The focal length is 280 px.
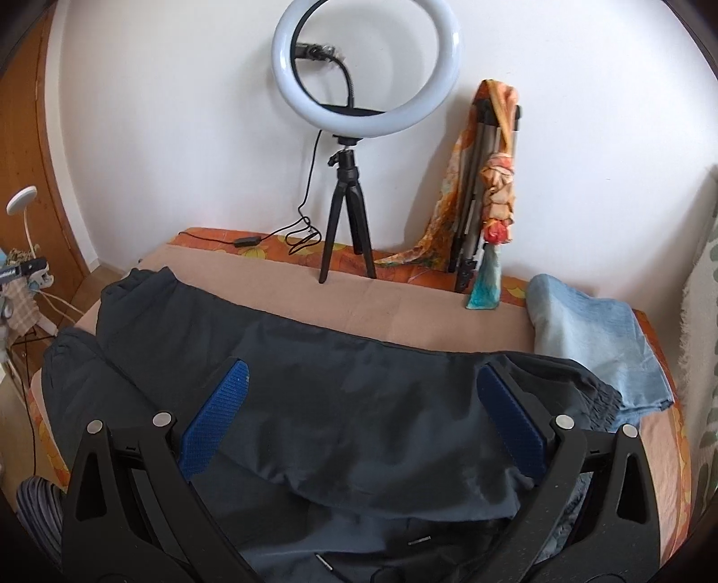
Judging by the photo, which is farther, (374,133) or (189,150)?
(189,150)

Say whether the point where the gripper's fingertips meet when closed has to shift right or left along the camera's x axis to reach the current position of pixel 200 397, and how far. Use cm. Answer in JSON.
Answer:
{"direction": "left", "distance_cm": 5.2}

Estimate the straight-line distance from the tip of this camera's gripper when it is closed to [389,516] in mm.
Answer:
164

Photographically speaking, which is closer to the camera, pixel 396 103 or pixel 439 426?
pixel 439 426

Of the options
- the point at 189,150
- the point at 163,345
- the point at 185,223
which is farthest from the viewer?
the point at 185,223

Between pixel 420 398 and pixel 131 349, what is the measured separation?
1.393ft

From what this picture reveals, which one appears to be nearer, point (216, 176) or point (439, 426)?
point (439, 426)

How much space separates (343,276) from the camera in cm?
46.1

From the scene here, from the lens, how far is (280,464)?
8.45 inches

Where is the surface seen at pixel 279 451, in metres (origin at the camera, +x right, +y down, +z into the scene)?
(-0.078, 0.162, 0.225)

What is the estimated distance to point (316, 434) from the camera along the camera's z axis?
24.1 centimetres

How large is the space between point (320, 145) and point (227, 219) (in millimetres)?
297

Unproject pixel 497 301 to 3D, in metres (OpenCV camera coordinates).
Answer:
(0.213, 0.027, 0.395)

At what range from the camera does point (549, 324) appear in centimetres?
30.4

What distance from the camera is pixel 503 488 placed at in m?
0.170

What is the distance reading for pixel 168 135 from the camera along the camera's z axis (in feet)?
1.532

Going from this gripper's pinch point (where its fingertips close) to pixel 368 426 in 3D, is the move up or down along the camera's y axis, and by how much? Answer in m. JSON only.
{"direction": "down", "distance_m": 0.104}

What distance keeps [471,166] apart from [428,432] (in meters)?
0.339

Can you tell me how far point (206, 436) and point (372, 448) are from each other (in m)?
0.199

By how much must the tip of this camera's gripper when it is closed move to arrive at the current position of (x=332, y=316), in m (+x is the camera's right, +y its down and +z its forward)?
(-0.041, 0.010, 0.266)

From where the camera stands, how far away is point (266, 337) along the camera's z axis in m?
0.347

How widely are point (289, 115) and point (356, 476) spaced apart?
511 mm

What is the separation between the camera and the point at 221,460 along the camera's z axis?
215 mm

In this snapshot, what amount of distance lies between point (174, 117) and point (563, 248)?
848 millimetres

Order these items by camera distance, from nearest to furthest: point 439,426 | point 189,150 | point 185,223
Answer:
1. point 439,426
2. point 189,150
3. point 185,223

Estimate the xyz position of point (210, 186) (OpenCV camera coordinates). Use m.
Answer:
(-0.337, -0.218, 0.533)

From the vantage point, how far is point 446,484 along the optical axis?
185mm
